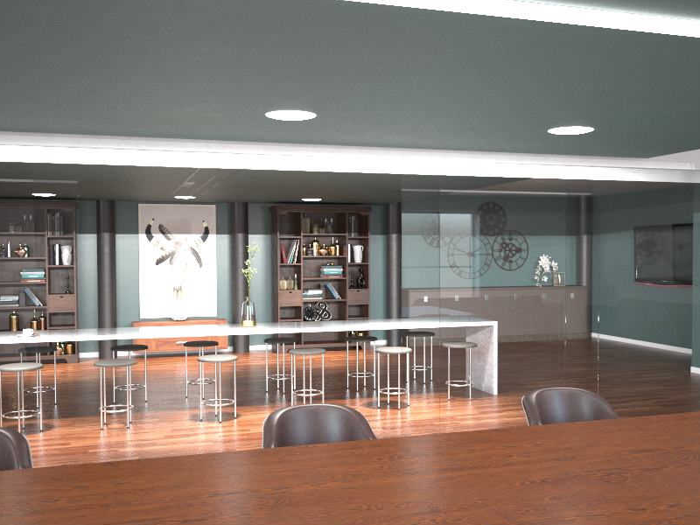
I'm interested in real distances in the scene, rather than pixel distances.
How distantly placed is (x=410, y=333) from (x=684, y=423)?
250cm

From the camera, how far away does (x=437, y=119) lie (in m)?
3.96

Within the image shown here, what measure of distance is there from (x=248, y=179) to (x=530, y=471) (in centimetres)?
540

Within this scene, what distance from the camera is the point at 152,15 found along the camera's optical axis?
7.35 ft

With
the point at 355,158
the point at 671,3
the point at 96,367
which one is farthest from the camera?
the point at 96,367

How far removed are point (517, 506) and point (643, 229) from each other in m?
4.27

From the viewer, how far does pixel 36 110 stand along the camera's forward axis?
12.3 ft

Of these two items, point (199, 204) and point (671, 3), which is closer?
point (671, 3)

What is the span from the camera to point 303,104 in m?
3.57

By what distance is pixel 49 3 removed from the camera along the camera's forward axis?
2138mm

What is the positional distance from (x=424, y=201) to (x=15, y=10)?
3.38m

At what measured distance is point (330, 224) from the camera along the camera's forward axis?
35.5 feet

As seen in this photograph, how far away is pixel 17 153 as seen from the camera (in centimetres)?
450

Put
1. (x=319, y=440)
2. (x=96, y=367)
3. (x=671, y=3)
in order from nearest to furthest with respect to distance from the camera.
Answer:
(x=671, y=3), (x=319, y=440), (x=96, y=367)

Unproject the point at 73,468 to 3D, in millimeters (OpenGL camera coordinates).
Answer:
(-837, -624, -2364)

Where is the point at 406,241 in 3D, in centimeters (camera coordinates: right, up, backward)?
(38, 14, -521)

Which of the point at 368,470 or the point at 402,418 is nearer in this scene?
the point at 368,470

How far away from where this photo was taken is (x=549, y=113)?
3778 mm

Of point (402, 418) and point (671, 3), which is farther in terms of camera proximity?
point (402, 418)

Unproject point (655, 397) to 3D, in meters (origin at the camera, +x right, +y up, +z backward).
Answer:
(2.33, -1.03, -5.80)

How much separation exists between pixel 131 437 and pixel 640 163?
424 centimetres

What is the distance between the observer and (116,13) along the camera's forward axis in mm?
2226

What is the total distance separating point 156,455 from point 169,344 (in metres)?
5.02
